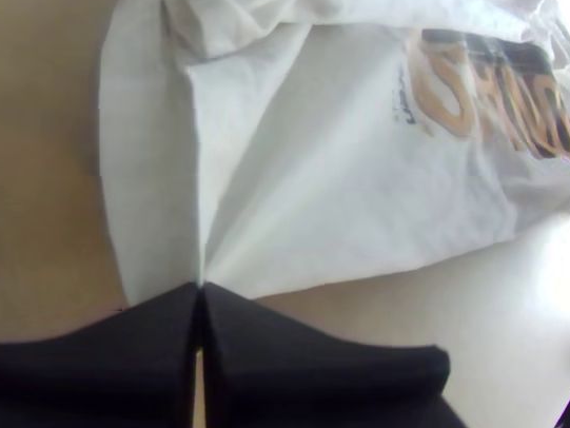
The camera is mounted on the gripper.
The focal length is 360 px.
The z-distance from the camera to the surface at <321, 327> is 18.4 centimetres.
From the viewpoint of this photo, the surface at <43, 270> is 13.3 centimetres away.
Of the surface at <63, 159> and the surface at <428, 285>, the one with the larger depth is the surface at <428, 285>.
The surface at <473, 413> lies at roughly 23.1 centimetres from the camera.
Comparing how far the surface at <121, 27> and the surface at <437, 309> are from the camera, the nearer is the surface at <121, 27>.
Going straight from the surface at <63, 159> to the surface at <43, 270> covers 5.3 centimetres.
